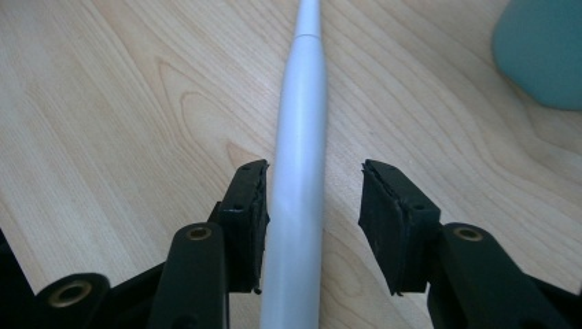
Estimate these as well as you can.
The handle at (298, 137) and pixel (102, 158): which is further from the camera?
pixel (102, 158)
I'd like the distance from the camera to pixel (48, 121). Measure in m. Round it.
0.18 m
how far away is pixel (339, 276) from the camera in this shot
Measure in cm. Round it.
14 cm
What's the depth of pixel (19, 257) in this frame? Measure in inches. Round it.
6 in
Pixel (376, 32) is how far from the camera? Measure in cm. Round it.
17 cm
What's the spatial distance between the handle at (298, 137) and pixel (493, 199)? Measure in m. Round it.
0.10 m
